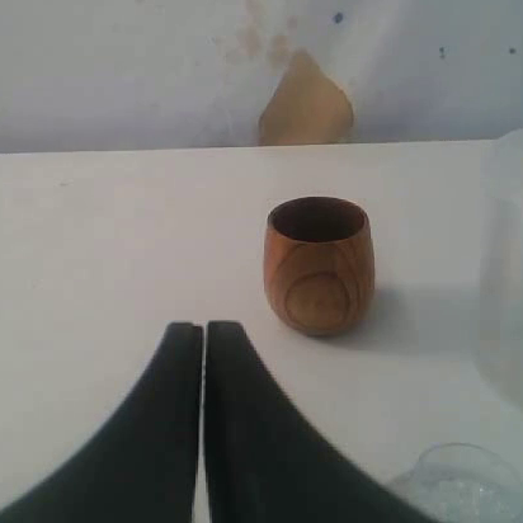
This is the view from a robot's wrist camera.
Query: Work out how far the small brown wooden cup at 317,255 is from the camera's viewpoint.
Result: About 395 millimeters.
